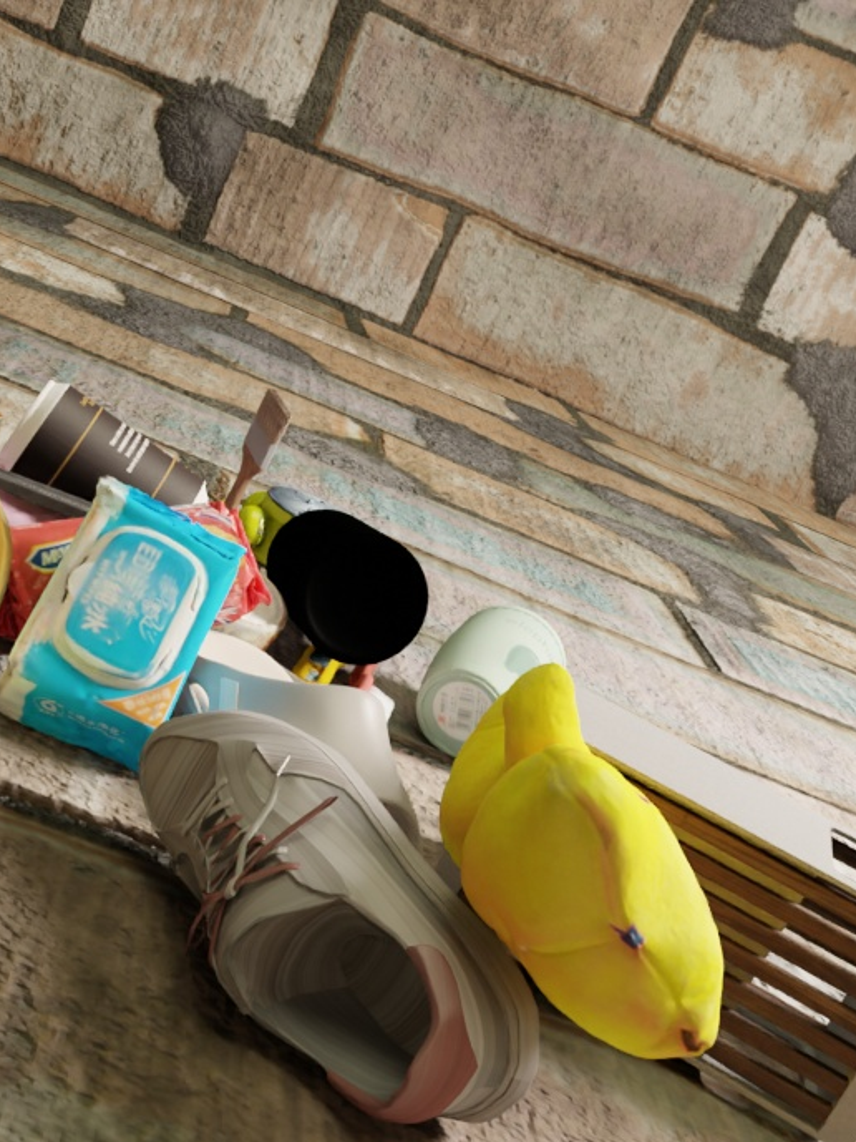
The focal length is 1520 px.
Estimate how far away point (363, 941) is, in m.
0.594
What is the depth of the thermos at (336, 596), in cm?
106.4
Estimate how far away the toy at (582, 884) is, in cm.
63.9
